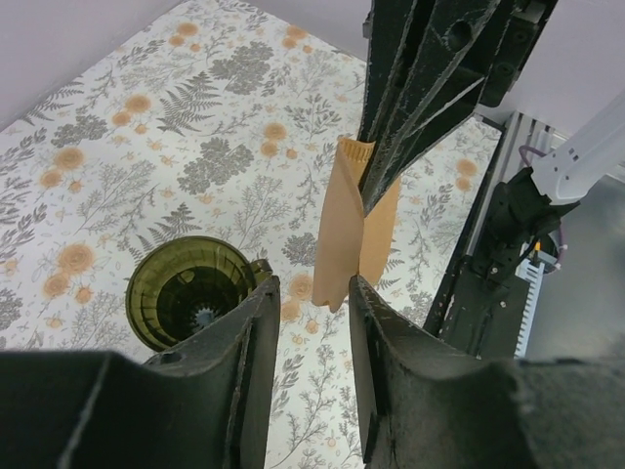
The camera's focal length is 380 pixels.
Prompt: Work out how far the spot at column 30, row 113 is from the camera's viewpoint. Give it in millimeters.
Response: approx. 611 millimeters

Prompt: Checking: how far is the spot at column 30, row 113 from the spot at column 284, row 313, in millimeters?
Response: approx. 523 millimeters

Prompt: The spot at column 141, row 207 to the spot at column 18, row 284, how far, in millimeters?
Response: approx. 182 millimeters

Prompt: i need the depth for the spot at column 18, row 284
Give it in millimeters.
Response: approx. 493 millimeters

Prompt: Looking at this photo, would you say the spot at column 141, row 207 is nearer to the camera than the spot at column 172, row 71?
Response: yes

Prompt: how about the spot at column 331, row 337, is it farther than 400 millimeters from the camera
Response: yes

Prompt: Distance from camera to the spot at column 284, row 313: does it exceed 200 millimeters?
Response: yes

Prompt: please estimate depth for the spot at column 568, row 419
Give it in millimeters.
Response: approx. 30 millimeters

